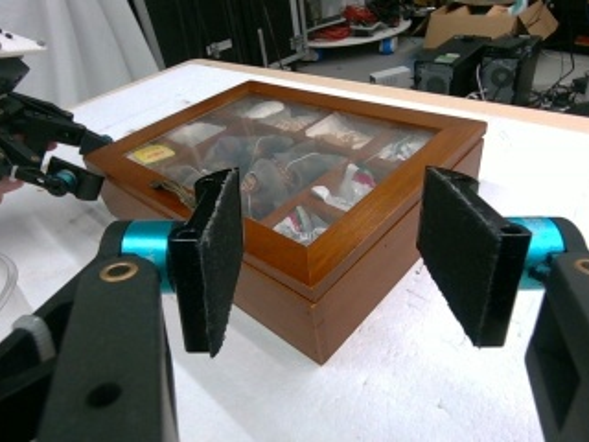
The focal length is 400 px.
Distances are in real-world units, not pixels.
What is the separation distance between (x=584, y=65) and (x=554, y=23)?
29.9 cm

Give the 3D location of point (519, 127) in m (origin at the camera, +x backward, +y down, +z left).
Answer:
(-0.394, -0.093, -0.225)

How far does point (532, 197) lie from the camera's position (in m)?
0.308

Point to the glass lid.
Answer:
(278, 146)

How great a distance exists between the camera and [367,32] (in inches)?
111.38

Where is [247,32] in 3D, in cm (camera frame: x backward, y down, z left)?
(-151.1, -71.5, 17.8)

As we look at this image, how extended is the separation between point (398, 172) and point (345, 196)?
0.037 m

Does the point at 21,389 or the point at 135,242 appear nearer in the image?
the point at 21,389

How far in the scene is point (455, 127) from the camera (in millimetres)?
286

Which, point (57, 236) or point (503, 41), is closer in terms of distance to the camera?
point (57, 236)

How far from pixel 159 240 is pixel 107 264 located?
1.2cm

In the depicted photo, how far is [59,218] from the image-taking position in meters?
0.376

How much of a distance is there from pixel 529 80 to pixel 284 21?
1.450 m

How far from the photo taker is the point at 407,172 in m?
0.250

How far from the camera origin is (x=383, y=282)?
24.2 cm

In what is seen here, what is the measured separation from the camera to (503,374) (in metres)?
0.202

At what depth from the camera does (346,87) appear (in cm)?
57.6

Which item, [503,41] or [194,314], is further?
[503,41]
